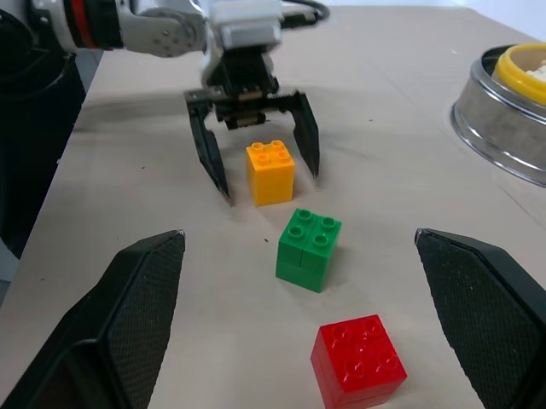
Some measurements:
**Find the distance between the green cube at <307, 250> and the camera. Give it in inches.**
From the viewpoint of this photo, the green cube at <307, 250> is 7.6 in away.

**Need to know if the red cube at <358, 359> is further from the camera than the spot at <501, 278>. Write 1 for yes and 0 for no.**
1

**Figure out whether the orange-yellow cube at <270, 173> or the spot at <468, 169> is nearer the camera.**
Looking at the spot at <468, 169> and the orange-yellow cube at <270, 173>, the camera sits closer to the orange-yellow cube at <270, 173>.

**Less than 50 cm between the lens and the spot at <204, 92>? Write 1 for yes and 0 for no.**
1

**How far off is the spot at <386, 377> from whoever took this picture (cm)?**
In camera coordinates, the spot at <386, 377> has a depth of 14.8 cm.

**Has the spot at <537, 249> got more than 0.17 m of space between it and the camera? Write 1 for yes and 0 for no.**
1

